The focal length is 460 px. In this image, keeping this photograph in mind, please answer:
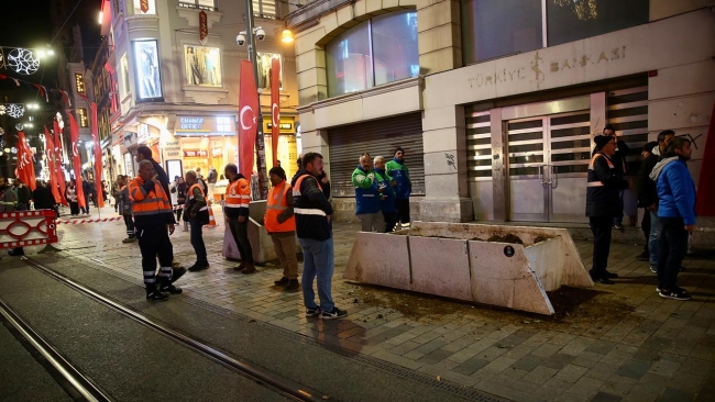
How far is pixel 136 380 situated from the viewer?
160 inches

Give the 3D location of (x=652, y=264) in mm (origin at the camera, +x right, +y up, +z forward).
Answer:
(4203, -900, 6496)

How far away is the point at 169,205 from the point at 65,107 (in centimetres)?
5793

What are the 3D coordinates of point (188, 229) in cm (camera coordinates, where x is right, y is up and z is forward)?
(-562, -93, 1520)

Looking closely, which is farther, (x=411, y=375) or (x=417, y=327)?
(x=417, y=327)

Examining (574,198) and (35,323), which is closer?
(35,323)

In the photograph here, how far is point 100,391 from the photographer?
384cm

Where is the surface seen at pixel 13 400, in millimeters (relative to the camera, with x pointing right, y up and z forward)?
(-2840, -1649, 3771)

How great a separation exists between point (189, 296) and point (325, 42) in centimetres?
1038

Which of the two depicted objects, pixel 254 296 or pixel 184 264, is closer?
pixel 254 296

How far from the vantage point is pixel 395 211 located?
8.87 metres

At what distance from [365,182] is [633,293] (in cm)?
426

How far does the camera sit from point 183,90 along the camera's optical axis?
73.7ft

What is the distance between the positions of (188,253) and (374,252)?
596 cm

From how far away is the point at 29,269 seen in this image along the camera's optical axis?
9.80 m

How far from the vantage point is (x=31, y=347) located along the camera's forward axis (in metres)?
4.98

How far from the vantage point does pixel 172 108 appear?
72.2ft

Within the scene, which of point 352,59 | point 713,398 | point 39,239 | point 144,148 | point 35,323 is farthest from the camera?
point 352,59

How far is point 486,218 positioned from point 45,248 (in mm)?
11585

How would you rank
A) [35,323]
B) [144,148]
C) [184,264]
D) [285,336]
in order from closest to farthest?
[285,336]
[35,323]
[144,148]
[184,264]

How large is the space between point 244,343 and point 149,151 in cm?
385

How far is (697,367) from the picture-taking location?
3.70 metres

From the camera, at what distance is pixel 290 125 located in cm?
2561
